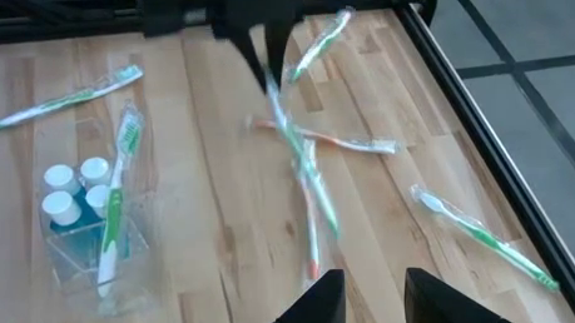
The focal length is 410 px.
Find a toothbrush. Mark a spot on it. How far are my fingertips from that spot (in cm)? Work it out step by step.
Where the fingertips would meet: at (382, 291), depth: about 10.9 cm
Toothbrush: at (434, 203), depth: about 49.2 cm
Ahead = object depth - fingertip depth = 49.2 - 10.9 = 38.3 cm
Right of the fingertips: about 9.9 cm
Down from the fingertips: about -4.1 cm
Distance = sqrt(ahead^2 + right^2 + down^2) = sqrt(38.3^2 + 9.9^2 + (-4.1)^2) = 39.8 cm
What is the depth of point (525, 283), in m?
0.464
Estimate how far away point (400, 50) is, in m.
0.635
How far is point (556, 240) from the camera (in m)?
0.482
